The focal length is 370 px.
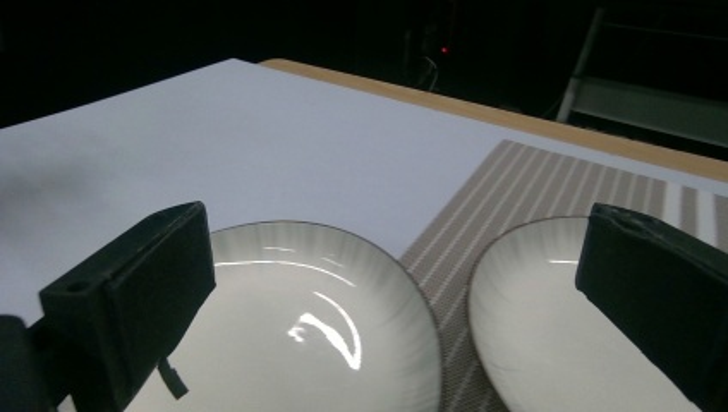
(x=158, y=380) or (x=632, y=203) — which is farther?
(x=632, y=203)

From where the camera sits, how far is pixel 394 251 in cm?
27.4

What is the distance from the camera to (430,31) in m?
1.872

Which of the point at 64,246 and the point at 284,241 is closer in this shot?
the point at 284,241

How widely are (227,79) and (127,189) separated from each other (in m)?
0.295

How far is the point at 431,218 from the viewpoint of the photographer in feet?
0.991

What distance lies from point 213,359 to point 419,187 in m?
0.214

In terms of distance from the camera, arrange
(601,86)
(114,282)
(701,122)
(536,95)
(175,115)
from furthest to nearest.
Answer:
(536,95)
(601,86)
(701,122)
(175,115)
(114,282)

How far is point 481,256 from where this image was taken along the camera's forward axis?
0.775 feet

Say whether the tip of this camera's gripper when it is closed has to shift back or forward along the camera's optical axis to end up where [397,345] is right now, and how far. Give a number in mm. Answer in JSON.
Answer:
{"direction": "forward", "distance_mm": 76}

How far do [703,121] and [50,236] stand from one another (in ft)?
5.727

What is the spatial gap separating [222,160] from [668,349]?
37.7cm

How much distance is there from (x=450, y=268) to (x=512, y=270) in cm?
4.1

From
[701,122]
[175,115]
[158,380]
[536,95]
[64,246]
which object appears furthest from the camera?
[536,95]

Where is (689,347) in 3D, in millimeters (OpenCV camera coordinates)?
(56, 24, 63)

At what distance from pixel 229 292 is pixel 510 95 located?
64.35 inches

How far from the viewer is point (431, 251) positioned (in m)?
0.272

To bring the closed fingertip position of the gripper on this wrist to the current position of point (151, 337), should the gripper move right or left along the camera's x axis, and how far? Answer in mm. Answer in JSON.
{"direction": "left", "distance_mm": 46}

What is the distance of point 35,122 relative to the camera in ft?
1.455

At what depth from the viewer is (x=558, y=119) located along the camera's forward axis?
154.1 centimetres

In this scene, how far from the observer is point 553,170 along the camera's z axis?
35.5 cm

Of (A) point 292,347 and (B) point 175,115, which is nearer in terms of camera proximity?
(A) point 292,347

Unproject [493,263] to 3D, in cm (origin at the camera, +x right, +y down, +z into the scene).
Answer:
(8.5, 3.8, 24.3)

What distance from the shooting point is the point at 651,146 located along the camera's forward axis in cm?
42.5

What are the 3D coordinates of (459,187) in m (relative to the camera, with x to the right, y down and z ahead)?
(0.086, -0.016, 0.337)

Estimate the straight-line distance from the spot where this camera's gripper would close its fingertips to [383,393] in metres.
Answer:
0.108

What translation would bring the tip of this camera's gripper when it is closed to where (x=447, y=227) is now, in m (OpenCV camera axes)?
(0.057, 0.011, 0.181)
